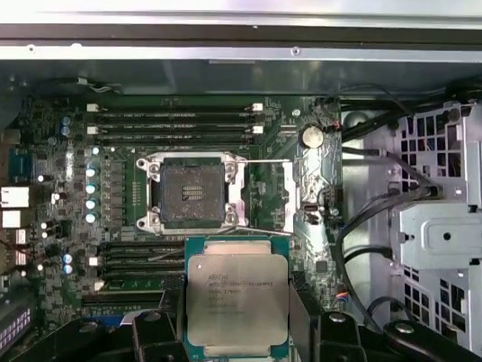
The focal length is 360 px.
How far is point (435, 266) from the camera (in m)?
0.262
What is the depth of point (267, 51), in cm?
19.0
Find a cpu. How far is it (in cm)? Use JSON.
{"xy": [237, 301], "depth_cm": 15.0}
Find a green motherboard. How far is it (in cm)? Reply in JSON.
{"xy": [276, 191], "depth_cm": 33.9}
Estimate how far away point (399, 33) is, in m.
0.194
